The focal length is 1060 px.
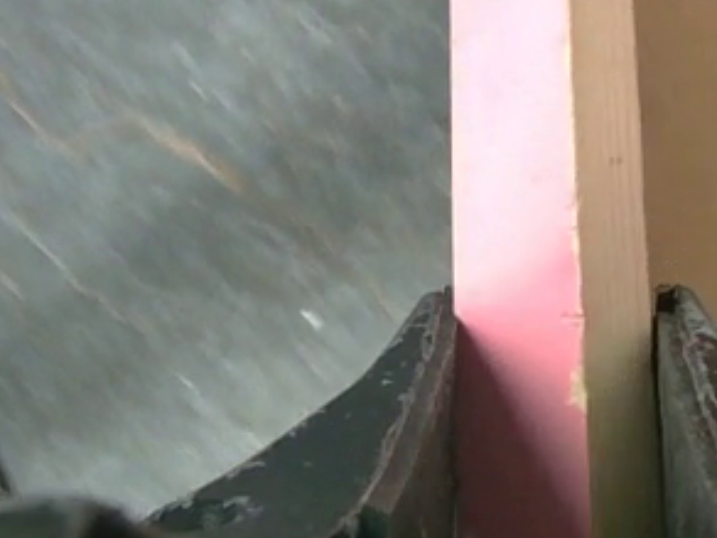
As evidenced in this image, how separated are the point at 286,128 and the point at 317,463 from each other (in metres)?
0.458

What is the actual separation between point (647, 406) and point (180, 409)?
1.362 feet

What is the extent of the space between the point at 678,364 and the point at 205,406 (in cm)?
42.2

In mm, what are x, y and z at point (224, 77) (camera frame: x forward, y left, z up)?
(562, 66, 99)

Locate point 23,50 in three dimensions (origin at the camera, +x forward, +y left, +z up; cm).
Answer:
(62.0, 17.9, 12.1)

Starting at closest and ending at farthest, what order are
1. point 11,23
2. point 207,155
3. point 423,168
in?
1. point 423,168
2. point 207,155
3. point 11,23

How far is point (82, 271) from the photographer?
0.564 metres

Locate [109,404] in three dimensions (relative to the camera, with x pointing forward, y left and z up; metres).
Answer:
(0.537, 0.112, -0.062)

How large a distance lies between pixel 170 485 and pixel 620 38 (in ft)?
1.364

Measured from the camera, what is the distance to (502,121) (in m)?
0.129

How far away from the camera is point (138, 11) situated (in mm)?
596

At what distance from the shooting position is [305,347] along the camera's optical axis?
503 millimetres

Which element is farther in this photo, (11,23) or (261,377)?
(11,23)

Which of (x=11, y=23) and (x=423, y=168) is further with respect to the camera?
(x=11, y=23)

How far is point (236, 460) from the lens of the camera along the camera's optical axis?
0.502 m

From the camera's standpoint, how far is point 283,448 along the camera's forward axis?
96 mm

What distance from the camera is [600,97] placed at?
12.7 cm

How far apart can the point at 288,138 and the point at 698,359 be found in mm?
439

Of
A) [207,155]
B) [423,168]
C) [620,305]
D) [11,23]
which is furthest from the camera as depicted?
[11,23]

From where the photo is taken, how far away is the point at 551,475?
0.383 ft

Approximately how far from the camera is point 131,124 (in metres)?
0.577

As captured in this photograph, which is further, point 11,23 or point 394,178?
point 11,23

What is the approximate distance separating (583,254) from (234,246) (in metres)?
0.421
